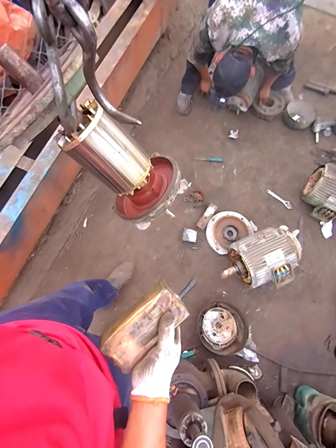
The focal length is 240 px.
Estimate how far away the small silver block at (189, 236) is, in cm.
146.0
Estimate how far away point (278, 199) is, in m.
1.60
